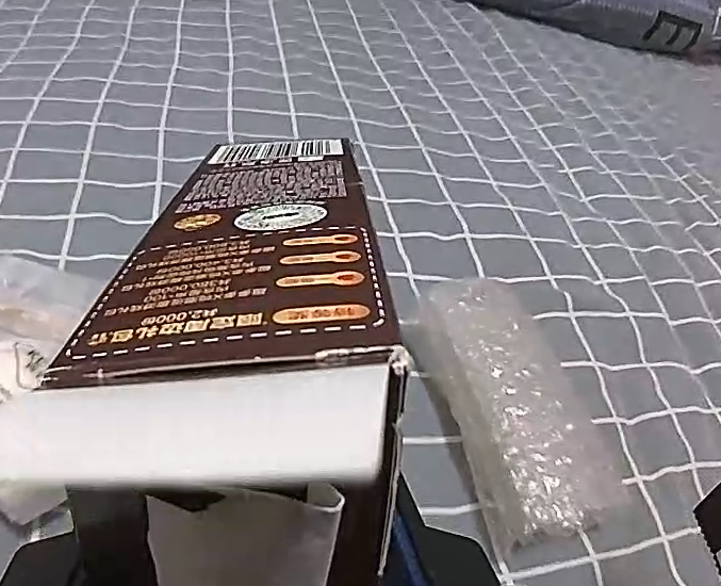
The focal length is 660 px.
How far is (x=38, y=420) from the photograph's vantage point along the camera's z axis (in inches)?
2.65

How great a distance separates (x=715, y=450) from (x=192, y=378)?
14.89 inches

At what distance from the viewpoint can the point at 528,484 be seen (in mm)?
269

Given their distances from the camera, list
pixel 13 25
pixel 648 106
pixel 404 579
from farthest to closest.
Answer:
pixel 648 106 → pixel 13 25 → pixel 404 579

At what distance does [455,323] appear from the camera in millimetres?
316

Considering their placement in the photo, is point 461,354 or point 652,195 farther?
point 652,195

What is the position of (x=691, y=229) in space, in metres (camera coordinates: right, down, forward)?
(0.301, -0.059, 0.537)

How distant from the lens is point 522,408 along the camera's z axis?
293 mm

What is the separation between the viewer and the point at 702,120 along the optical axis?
31.60 inches

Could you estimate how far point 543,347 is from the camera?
332 millimetres

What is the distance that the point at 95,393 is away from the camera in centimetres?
7.1

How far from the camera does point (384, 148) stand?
0.500 m

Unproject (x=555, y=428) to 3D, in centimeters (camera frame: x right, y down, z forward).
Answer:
(9.3, 6.2, 29.6)

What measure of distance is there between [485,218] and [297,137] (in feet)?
0.497

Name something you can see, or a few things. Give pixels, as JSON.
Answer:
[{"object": "brown carton", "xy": [252, 314]}]

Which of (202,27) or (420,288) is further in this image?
(202,27)

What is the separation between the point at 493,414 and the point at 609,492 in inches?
3.01

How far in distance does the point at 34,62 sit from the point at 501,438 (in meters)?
0.483
